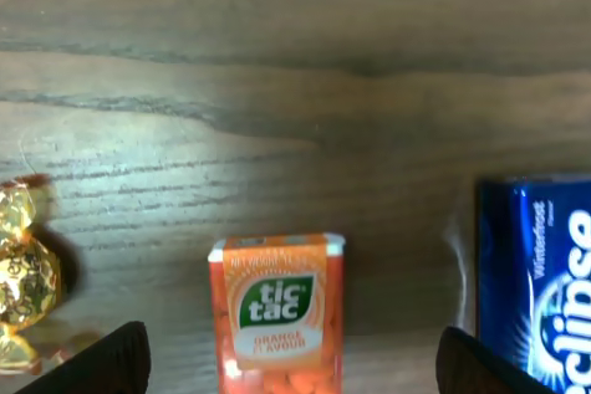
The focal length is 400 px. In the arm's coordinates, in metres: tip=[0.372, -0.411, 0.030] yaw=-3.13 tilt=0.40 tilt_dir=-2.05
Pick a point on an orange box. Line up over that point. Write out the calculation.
Orange box: at (275, 307)
Spot straight below the gripper: (278, 322)
Gap right in the picture ~ -0.001 m
Gap up in the picture ~ 0.004 m
Picture right, in the arm's axes = (cos(yaw), sin(yaw)) = (cos(-3.13), sin(-3.13)) = (-1.000, -0.012)
Picture up, in the arm's axes = (-sin(yaw), cos(yaw)) = (0.012, -1.000)
Move = gap right * picture right + gap up * picture up = -0.001 * (-1.000, -0.012) + 0.004 * (0.012, -1.000) = (0.001, -0.004) m
Goal = tip + move = (0.372, -0.411) + (0.001, -0.004) = (0.373, -0.415) m
Distance to move = sqrt(0.001**2 + (-0.004)**2) = 0.004 m
Lined up already (within 0.02 m)? 0.004 < 0.02, so yes
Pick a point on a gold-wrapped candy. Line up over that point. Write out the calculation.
Gold-wrapped candy: at (13, 282)
Spot straight below the gripper: (278, 322)
Gap right in the picture ~ -0.074 m
Gap up in the picture ~ 0.011 m
Picture right, in the arm's axes = (cos(yaw), sin(yaw)) = (cos(-3.13), sin(-3.13)) = (-1.000, -0.012)
Picture up, in the arm's axes = (-sin(yaw), cos(yaw)) = (0.012, -1.000)
Move = gap right * picture right + gap up * picture up = -0.074 * (-1.000, -0.012) + 0.011 * (0.012, -1.000) = (0.074, -0.010) m
Goal = tip + move = (0.372, -0.411) + (0.074, -0.010) = (0.446, -0.421) m
Distance to move = sqrt(0.074**2 + (-0.010)**2) = 0.075 m
Lined up already (within 0.02 m)? 0.075 >= 0.02, so no
